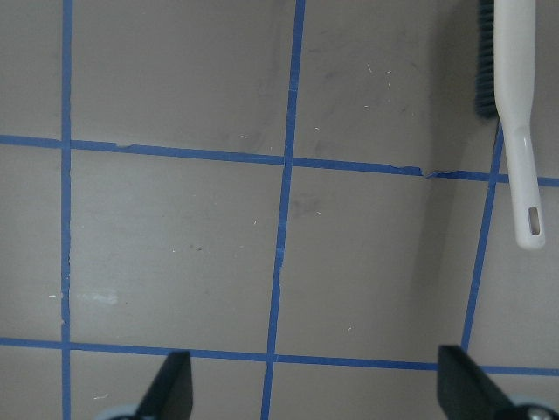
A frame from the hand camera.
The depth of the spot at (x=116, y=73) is 43 centimetres.
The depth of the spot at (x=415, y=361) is 50 centimetres.
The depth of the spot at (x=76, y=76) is 43 centimetres.
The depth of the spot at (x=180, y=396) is 13 centimetres.
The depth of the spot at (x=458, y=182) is 46 centimetres.
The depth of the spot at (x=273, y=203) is 46 centimetres.
